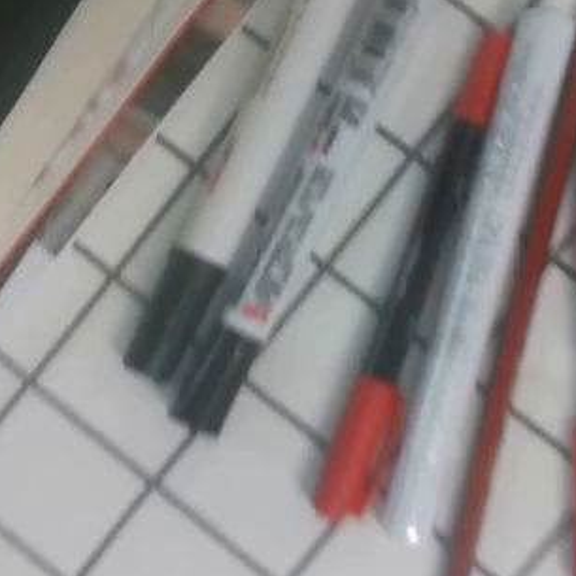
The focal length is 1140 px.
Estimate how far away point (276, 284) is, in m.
0.313
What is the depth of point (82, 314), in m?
0.336
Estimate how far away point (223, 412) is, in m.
0.320
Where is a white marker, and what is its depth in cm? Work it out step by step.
Position in the image: (435, 433)
Opposite edges: (409, 542), (552, 11)
Size in pixels = √((552 − 409)² + (542 − 11)²) = 550 px
Real size ≈ 14.7 cm
Distance = focal length × real size / size in pixels = 1140 × 14.7 / 550 = 30.5 cm
